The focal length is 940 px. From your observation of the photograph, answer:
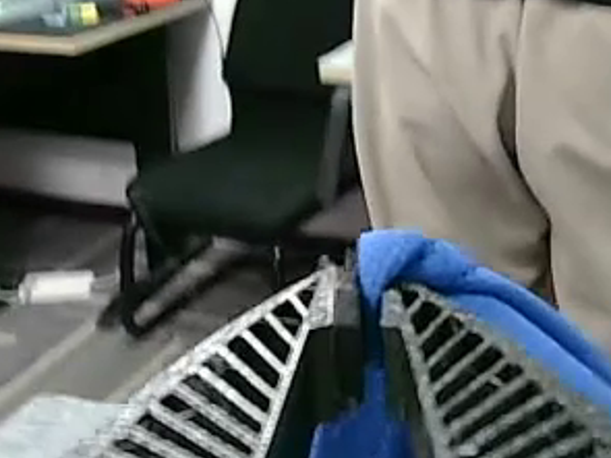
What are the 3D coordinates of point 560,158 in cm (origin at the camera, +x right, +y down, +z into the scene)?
(20.1, -5.5, 72.8)

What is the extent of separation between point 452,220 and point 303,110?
4.492 ft

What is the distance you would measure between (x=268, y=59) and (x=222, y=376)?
212.3 cm

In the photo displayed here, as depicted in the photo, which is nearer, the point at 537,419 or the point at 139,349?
the point at 537,419

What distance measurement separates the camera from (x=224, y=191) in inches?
73.48

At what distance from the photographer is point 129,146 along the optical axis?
267.1cm

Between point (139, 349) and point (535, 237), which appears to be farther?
point (139, 349)

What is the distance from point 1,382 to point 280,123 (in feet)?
2.62

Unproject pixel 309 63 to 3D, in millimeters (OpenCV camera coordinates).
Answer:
(8, -376, 2127)

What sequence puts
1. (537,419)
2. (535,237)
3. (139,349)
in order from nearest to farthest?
(537,419), (535,237), (139,349)

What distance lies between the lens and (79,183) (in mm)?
2784

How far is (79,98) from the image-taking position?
8.795 ft

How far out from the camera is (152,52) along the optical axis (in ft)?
8.33

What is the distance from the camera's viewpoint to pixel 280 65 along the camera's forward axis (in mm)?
2172

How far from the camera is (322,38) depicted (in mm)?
2097

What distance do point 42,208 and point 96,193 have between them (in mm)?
193

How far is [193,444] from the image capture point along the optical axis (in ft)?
0.33

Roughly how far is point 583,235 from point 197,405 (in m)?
0.69

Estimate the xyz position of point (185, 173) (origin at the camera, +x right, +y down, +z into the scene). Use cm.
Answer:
(-24.9, -11.8, 199.4)

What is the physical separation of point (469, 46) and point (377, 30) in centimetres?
9.9

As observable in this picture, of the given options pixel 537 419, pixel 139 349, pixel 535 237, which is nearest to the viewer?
pixel 537 419

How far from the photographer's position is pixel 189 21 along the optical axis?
2.46m
